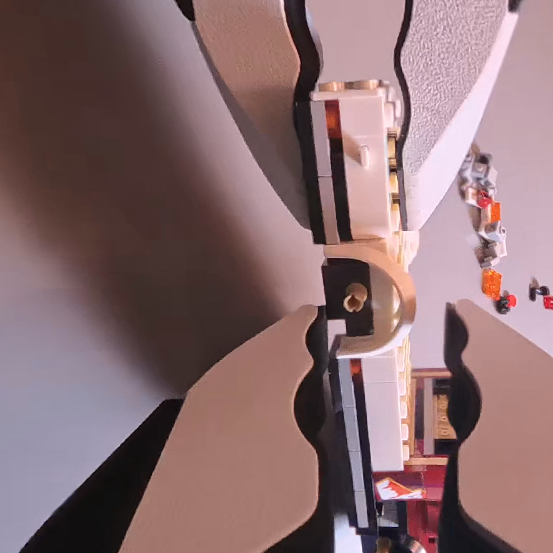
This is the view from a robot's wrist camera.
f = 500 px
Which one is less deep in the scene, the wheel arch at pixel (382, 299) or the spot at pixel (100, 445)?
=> wheel arch at pixel (382, 299)
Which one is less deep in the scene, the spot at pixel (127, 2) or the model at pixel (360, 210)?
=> model at pixel (360, 210)
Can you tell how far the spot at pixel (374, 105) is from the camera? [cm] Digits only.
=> 11.4
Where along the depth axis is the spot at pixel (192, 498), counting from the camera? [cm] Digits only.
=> 7.6
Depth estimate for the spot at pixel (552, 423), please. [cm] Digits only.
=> 7.7
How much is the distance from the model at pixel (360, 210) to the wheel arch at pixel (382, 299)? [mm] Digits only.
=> 23
